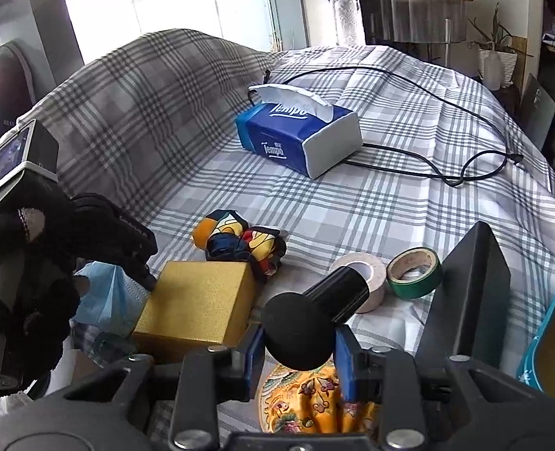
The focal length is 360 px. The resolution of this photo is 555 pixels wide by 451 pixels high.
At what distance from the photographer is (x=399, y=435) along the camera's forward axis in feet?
0.17

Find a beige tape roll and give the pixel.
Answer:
(365, 273)

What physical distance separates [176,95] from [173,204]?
17.9 centimetres

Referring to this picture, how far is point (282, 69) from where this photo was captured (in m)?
0.75

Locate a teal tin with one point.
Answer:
(544, 335)

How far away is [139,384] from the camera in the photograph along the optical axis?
0.07m

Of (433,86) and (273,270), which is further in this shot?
(433,86)

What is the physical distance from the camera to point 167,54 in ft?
1.69

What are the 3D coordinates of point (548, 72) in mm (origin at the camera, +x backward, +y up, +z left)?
(-881, 539, -895)

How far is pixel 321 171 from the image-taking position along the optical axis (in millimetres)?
446

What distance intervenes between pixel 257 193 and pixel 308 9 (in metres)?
1.20

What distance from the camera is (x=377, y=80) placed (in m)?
0.64

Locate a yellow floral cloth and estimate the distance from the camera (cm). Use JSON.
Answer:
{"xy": [312, 408], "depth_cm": 18.8}

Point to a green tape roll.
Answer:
[416,273]

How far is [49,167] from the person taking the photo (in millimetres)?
206

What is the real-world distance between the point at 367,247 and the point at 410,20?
32.18 inches

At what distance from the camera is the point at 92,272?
303 mm

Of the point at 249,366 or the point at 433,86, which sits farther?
the point at 433,86

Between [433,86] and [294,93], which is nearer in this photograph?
[294,93]

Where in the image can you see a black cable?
[435, 166]

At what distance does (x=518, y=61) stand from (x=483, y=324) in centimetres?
121.7

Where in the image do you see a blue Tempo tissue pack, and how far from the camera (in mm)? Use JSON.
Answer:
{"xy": [298, 137], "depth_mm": 424}

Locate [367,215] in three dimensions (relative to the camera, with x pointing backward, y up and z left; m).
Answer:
(-0.379, 0.012, -0.096)
